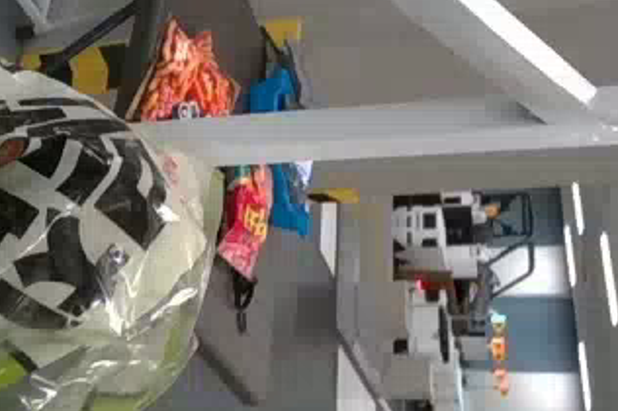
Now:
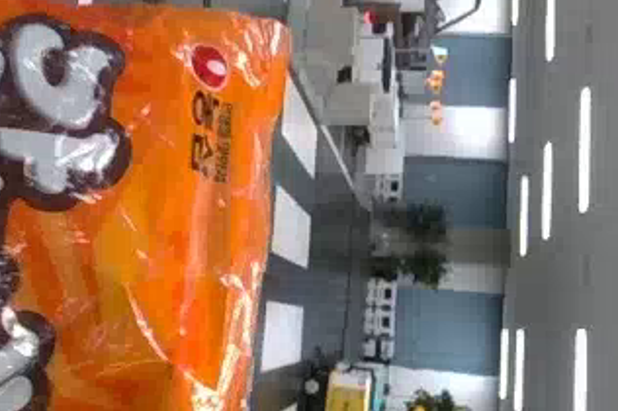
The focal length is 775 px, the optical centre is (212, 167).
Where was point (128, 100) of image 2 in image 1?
out of view
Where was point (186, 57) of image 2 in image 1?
out of view
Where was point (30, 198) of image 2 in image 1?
out of view
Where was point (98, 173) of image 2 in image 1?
out of view
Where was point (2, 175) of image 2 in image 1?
out of view
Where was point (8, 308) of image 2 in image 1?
out of view
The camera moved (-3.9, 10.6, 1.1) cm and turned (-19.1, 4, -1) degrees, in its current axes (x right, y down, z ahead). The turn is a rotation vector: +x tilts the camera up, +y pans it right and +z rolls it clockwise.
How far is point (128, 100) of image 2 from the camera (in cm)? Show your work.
Same point in image 1: out of view, so can't triangulate
Estimated depth ~ 20.8 cm
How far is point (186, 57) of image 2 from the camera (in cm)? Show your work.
Same point in image 1: out of view, so can't triangulate
Estimated depth ~ 22.1 cm
